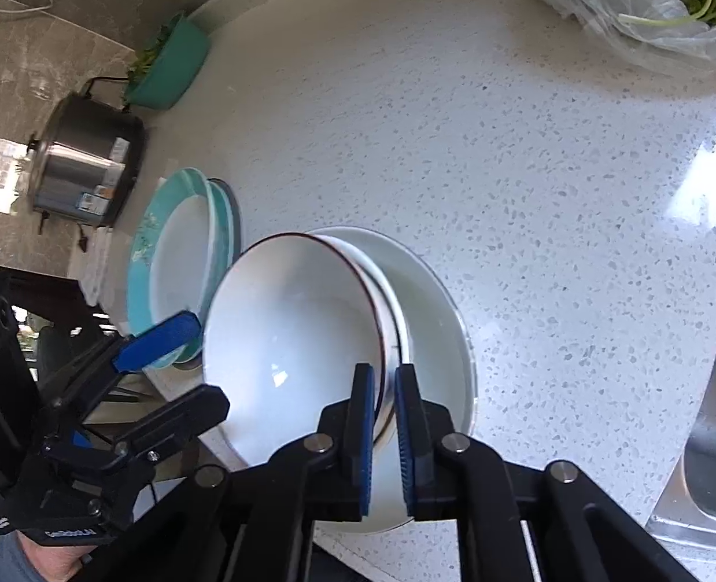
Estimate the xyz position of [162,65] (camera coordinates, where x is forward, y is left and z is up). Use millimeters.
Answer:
(420, 322, 356)

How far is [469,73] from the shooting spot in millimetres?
208

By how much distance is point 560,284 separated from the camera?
0.165m

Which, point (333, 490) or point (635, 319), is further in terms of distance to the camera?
point (635, 319)

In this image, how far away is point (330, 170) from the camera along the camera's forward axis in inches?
10.42

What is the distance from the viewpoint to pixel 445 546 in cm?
17.6

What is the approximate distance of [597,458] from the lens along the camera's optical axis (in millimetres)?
139

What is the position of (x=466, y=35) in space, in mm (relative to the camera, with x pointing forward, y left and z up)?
(212, -81, 197)

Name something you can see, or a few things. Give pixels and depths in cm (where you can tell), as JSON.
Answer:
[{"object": "larger white dish", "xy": [436, 312], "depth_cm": 14.4}, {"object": "steel pot", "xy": [83, 161]}]

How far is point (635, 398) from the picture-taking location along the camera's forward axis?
0.134 m

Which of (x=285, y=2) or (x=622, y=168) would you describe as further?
(x=285, y=2)

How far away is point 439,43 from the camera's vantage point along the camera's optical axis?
0.224 metres

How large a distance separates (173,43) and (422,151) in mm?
495

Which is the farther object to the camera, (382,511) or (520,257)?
(520,257)

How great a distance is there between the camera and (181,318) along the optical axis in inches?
7.15

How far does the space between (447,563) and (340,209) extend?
0.841ft

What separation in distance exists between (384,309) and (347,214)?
0.448ft

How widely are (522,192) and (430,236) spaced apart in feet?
0.204
